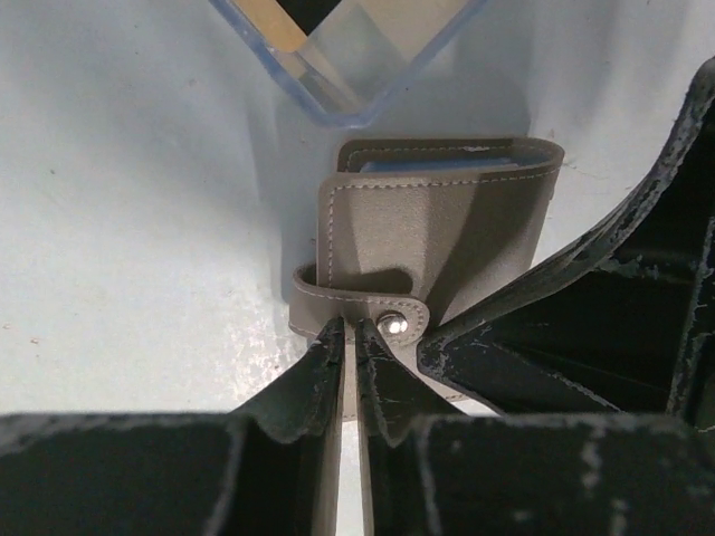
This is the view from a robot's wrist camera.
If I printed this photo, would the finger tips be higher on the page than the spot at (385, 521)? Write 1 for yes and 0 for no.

1.

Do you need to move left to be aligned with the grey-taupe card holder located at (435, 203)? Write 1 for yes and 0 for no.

0

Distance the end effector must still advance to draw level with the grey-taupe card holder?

Still 0.9 inches.

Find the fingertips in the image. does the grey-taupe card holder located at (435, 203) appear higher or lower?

In the image, the grey-taupe card holder located at (435, 203) appears higher than the fingertips.

